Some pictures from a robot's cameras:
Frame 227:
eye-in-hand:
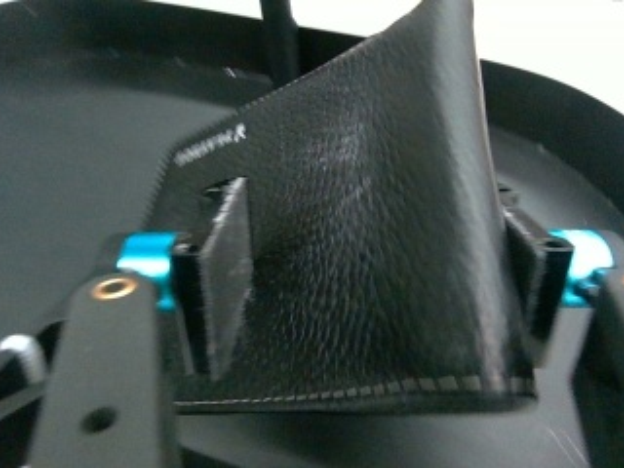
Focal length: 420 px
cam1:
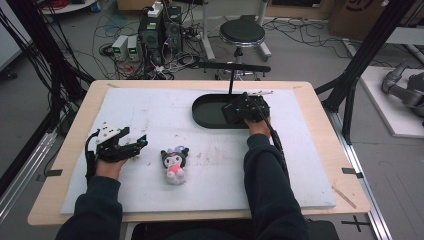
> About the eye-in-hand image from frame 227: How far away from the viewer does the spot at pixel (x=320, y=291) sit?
88 mm
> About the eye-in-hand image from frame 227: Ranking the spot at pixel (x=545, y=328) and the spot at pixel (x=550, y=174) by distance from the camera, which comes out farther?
The spot at pixel (x=550, y=174)
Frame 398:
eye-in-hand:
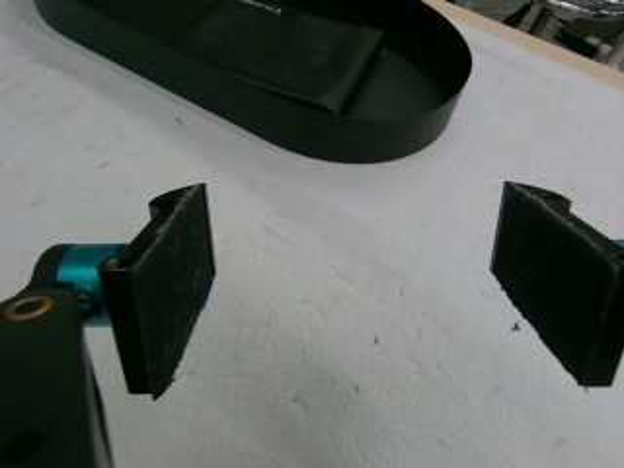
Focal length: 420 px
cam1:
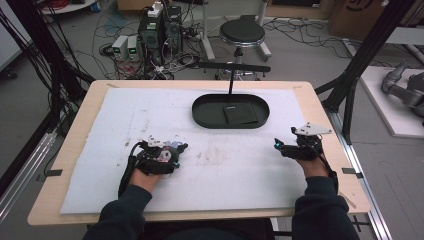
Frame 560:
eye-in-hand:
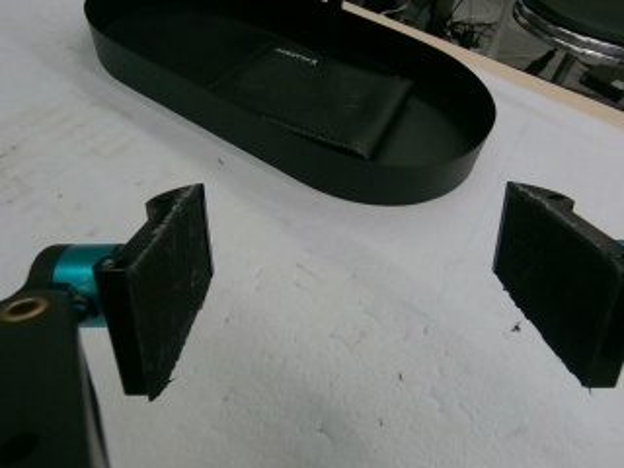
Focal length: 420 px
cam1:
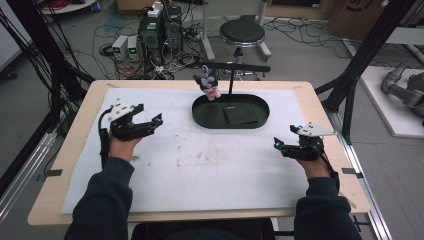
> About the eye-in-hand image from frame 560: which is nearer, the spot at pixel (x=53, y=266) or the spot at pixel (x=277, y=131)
The spot at pixel (x=53, y=266)
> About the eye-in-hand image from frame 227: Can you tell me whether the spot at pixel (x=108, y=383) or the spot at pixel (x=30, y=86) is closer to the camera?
The spot at pixel (x=108, y=383)
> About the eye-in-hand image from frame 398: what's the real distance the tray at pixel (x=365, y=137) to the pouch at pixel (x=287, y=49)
85 mm
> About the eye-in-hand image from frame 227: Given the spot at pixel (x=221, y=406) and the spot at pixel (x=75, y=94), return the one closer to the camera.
The spot at pixel (x=221, y=406)
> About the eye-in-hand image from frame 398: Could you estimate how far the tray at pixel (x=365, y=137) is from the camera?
207 mm
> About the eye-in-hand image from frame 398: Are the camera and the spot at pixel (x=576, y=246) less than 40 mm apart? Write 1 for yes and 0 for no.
0
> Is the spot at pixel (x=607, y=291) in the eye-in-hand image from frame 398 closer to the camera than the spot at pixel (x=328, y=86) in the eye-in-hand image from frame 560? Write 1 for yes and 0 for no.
1
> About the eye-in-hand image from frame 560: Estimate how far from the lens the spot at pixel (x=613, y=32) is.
781 mm
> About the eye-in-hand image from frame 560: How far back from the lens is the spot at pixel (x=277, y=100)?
263 mm
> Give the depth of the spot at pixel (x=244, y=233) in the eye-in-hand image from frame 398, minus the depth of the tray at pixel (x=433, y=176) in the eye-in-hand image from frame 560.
-36 mm
